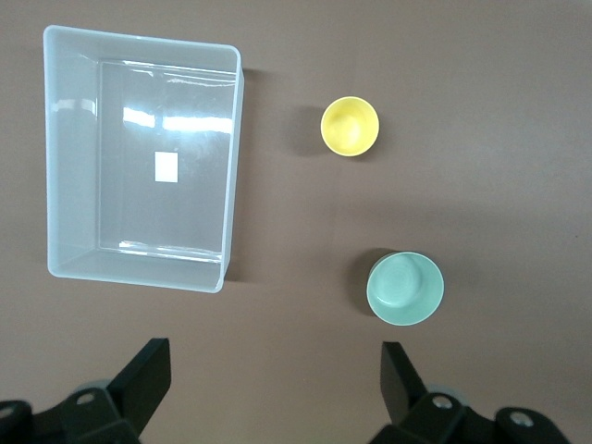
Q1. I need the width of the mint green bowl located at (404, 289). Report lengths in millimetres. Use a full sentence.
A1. A gripper closing on the mint green bowl located at (404, 289) needs an opening of about 117 millimeters.

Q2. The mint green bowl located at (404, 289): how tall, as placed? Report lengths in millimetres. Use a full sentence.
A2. As it sits, the mint green bowl located at (404, 289) is 34 millimeters tall.

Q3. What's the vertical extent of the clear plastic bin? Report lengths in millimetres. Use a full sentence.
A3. As it sits, the clear plastic bin is 96 millimeters tall.

